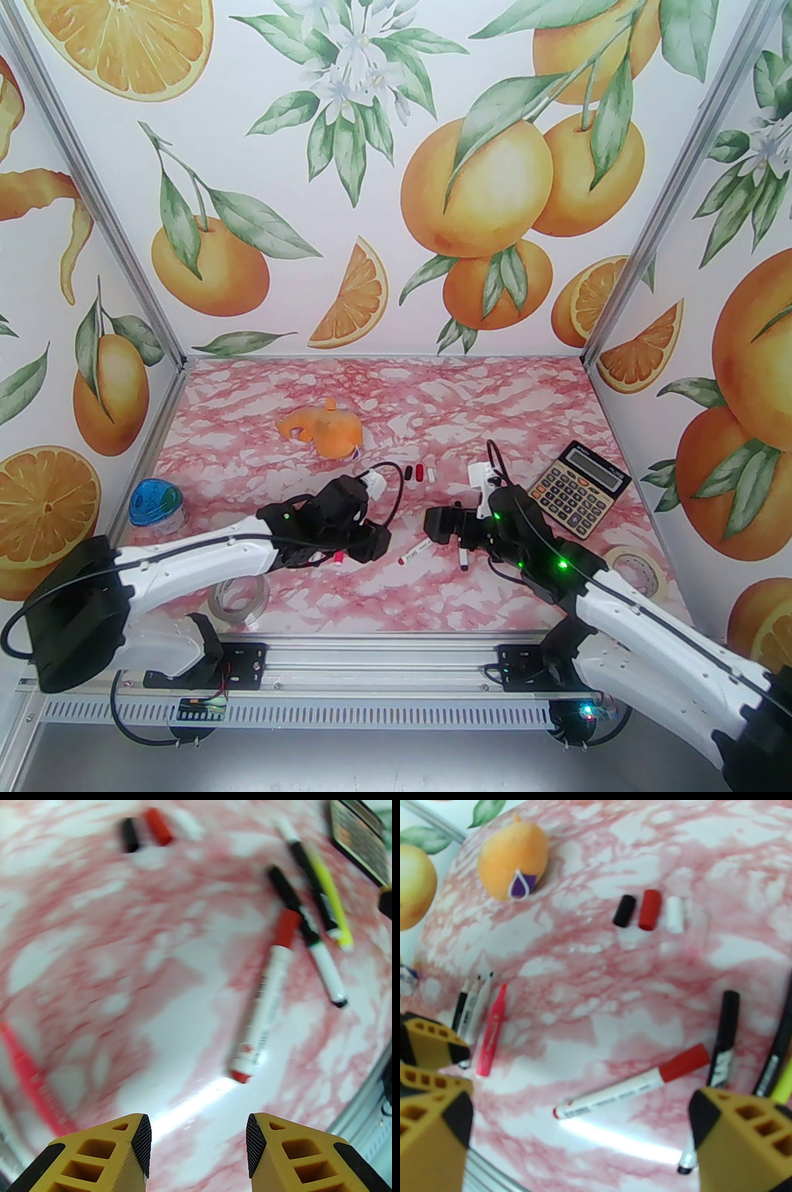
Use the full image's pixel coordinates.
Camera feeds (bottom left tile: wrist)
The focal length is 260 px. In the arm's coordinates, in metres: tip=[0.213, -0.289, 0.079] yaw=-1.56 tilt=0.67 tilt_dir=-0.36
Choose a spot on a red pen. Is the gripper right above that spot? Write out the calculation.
Red pen: at (265, 1002)
Where the gripper would land: (152, 1082)
Error right in the image ≈ 0.078 m
Error up in the image ≈ 0.054 m
Image right, in the arm's axes = (cos(yaw), sin(yaw)) = (cos(-1.56), sin(-1.56)) = (0.011, -1.000)
Image up, in the arm's axes = (-sin(yaw), cos(yaw)) = (1.000, 0.011)
Move = error right × image right + error up × image up = 0.078 × (0.011, -1.000) + 0.054 × (1.000, 0.011) = (0.055, -0.077) m
New position = tip + move = (0.213, -0.289) + (0.055, -0.077) = (0.268, -0.366) m
Length of the move = √(0.055² + (-0.077)²) = 0.095 m
Lined up (within 0.02 m)? 0.095 ≥ 0.02, so no
